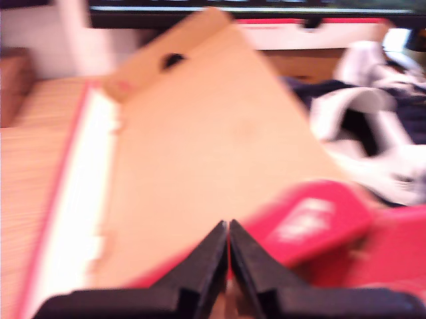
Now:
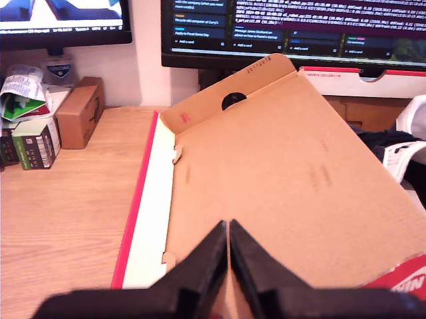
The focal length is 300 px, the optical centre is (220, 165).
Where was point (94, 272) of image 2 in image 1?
[25, 252]
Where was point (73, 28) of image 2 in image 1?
out of view
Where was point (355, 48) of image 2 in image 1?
out of view
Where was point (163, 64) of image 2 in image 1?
[88, 26]
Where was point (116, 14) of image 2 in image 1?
out of view
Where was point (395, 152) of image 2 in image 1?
[326, 100]
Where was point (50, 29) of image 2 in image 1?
out of view
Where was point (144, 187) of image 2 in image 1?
[74, 159]
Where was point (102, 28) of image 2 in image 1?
out of view
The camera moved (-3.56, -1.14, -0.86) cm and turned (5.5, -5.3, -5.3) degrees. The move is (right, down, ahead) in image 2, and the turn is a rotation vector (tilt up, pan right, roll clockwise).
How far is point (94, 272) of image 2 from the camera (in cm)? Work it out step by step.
Same point in image 1: (25, 252)
Lens distortion: small
Corrected for the turn = (25, 252) rotated by (-5.5, 5.3, 5.3) degrees = (49, 261)
Shift in x = 49 - 94 = -45 px
Pixels from centre = 49 - 220 = -171 px
Depth = (focal length × move right - pixels from centre × move ahead) / shift = (300 × (-3.56) - (-171) × (-0.86)) / (-45) = (-1068 - 147.06) / (-45) = -1215.06 / (-45) = 27.0 cm
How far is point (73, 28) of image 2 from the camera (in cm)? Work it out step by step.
Same point in image 1: out of view, so can't triangulate
Estimated depth ≈ 41.8 cm
